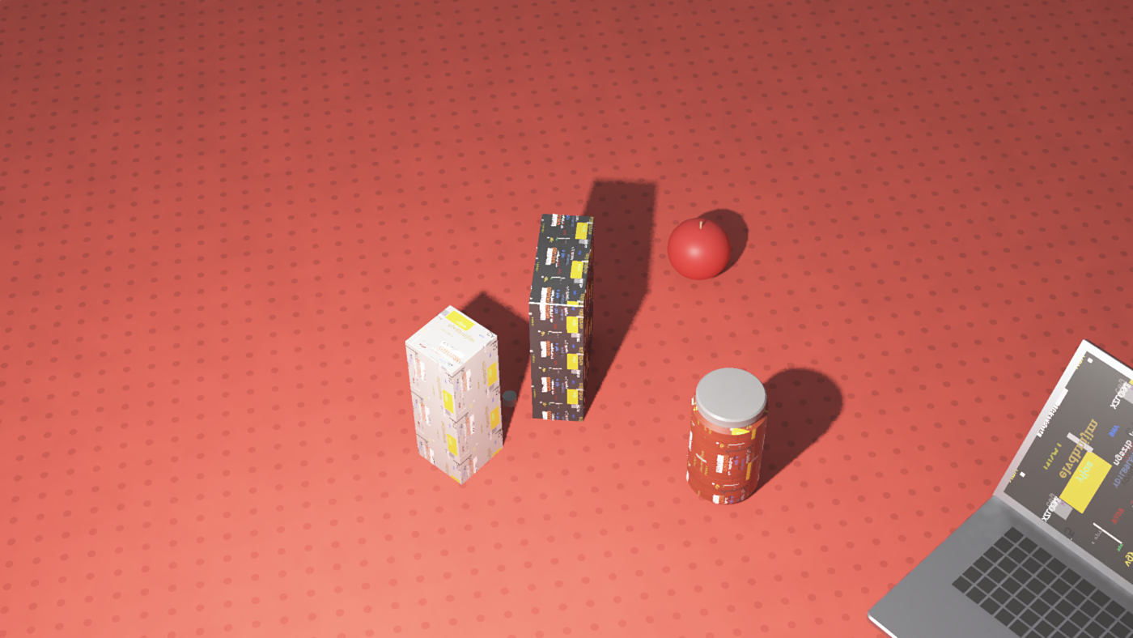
Is the camera closer to the spot at pixel (740,8) than to the cap at (509,398)? Answer: nope
Camera distance of the jar at (727,435)? Measure in feet. Answer: 5.7
Order the spot at pixel (847,288) and the box at (456,393) by distance to the camera: which is closest? Answer: box at (456,393)
Could you tell me how far apart the cap at (509,398) and the box at (456,393) really are? Measure in feet. Answer: 0.7
What is the distance between the camera and the spot at pixel (702,452)? Measure in feet. Answer: 5.8
From where the camera stands, is the spot at pixel (1130,412) or the spot at pixel (1117,354) closer? Answer: spot at pixel (1130,412)
